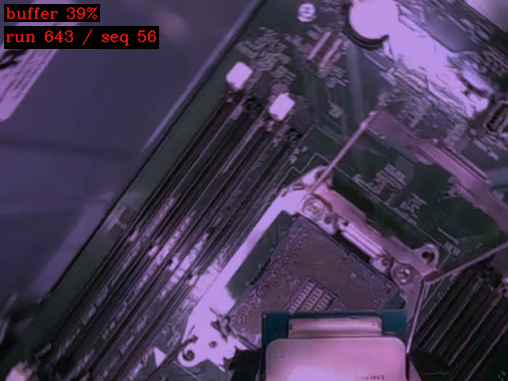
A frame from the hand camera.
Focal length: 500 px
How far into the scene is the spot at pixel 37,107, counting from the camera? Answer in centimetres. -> 12.2
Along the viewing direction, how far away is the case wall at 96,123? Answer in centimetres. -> 15.5
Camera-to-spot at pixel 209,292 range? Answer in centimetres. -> 21.5
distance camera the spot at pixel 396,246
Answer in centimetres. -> 20.0
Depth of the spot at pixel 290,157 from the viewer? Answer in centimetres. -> 21.1
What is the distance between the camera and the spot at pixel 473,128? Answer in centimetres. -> 20.4
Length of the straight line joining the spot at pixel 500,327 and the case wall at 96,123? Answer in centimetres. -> 17.6
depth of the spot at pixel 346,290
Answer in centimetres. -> 20.8
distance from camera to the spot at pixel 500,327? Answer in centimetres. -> 20.0
